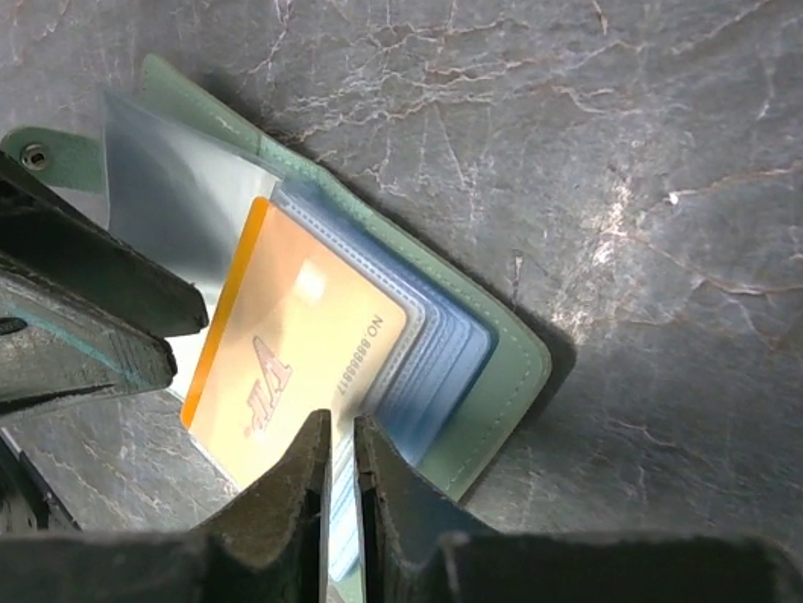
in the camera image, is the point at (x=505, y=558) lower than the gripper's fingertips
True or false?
True.
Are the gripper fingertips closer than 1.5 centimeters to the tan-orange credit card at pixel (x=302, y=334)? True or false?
False.
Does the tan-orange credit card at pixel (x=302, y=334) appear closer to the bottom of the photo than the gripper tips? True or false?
False.
